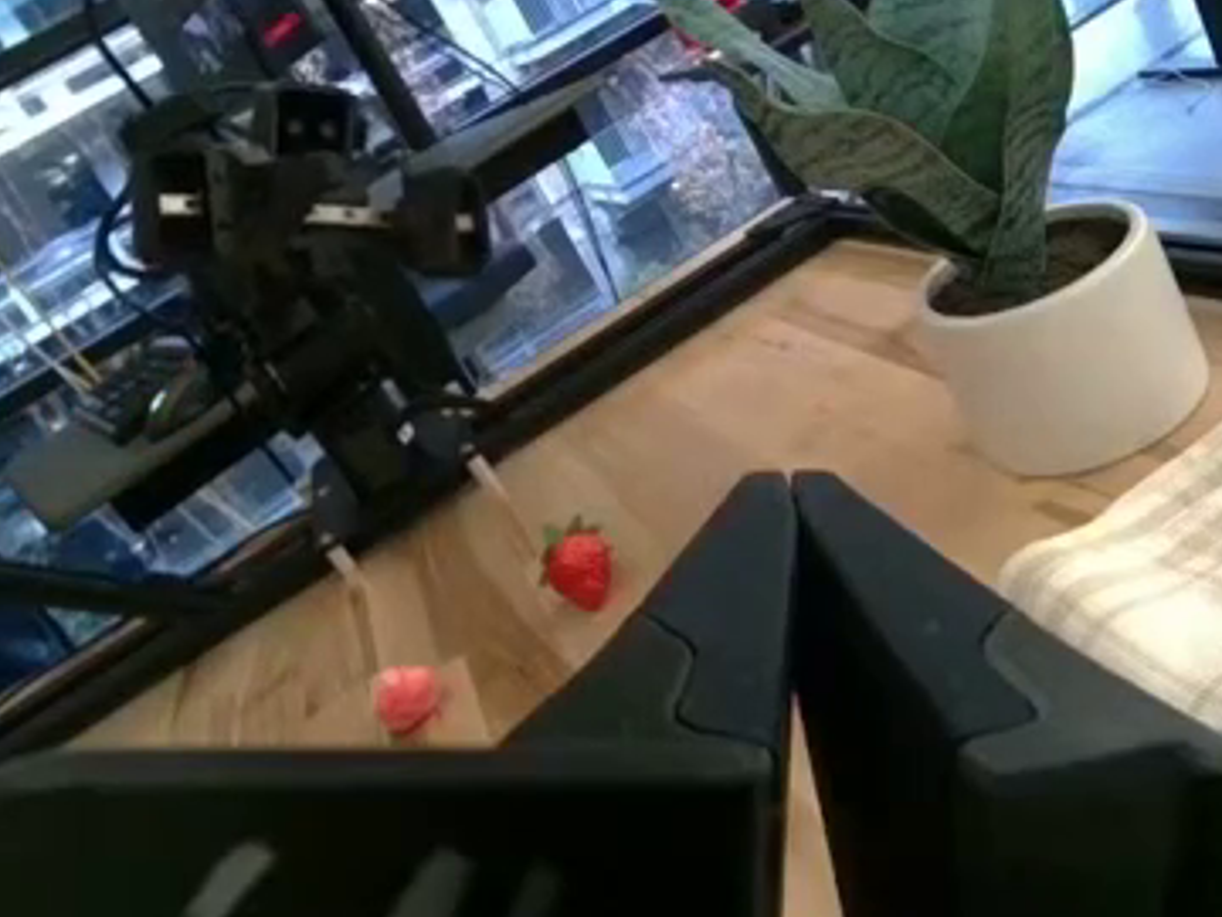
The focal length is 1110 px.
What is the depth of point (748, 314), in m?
0.781
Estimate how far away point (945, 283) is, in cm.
46.7
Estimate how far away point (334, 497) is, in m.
0.770
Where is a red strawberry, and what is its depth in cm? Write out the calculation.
Pixel: (578, 551)
Edge pixels: (573, 601), (583, 520)
Apparent size = √((583 - 573)² + (601 - 520)²) = 82 px
Physical size ≈ 3.8 cm
Distance = focal length · physical size / apparent size = 1110 · 3.8 / 82 = 51.4 cm
